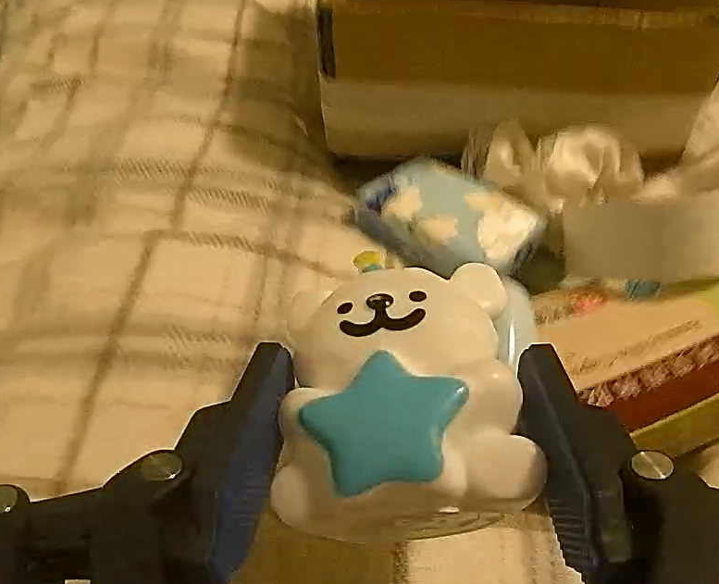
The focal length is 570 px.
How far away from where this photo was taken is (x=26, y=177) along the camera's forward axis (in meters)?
0.232

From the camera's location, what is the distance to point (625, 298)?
191 mm

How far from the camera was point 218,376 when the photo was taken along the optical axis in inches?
6.60

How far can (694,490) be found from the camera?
7.0 cm

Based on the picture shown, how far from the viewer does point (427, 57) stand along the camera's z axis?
9.39 inches

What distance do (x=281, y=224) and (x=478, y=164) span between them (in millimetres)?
99

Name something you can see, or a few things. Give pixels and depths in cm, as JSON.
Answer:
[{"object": "open cardboard box", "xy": [518, 34], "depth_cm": 22.6}, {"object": "tape roll", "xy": [657, 238], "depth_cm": 18.5}, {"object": "blue tissue pack", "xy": [453, 219], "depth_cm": 23.4}, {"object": "flat red-and-white box", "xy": [675, 358], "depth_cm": 16.6}, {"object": "crumpled white cloth", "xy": [564, 155], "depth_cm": 24.2}]

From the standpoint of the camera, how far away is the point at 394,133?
276 mm

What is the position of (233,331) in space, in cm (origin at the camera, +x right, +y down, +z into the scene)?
(-4.0, 1.3, 18.0)

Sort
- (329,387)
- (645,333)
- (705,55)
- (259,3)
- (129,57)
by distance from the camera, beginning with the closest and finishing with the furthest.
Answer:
1. (329,387)
2. (645,333)
3. (705,55)
4. (129,57)
5. (259,3)

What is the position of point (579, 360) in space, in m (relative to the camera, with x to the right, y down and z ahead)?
(0.072, 0.024, 0.179)

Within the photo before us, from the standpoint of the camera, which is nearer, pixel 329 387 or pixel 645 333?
pixel 329 387

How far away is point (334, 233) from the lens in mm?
236

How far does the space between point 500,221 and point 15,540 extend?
0.210m

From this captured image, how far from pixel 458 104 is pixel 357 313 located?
0.574 feet

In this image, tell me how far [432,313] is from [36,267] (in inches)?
6.38

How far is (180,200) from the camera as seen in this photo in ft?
0.748

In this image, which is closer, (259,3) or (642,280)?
(642,280)
